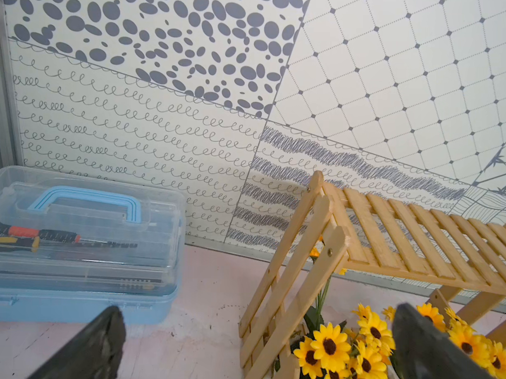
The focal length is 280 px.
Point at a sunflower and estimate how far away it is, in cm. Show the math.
Location: (331, 348)
Edges: (314, 352), (348, 343)
Span in the image = √((348 − 314)² + (352 − 343)²) = 35 px
Physical span ≈ 3.7 cm
Distance = focal length × physical span / span in the image = 280 × 3.7 / 35 = 29.6 cm
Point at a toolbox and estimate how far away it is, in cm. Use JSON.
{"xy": [55, 246], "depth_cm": 35.4}
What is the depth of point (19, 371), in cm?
31.8
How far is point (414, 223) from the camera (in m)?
0.301
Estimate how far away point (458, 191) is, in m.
0.535
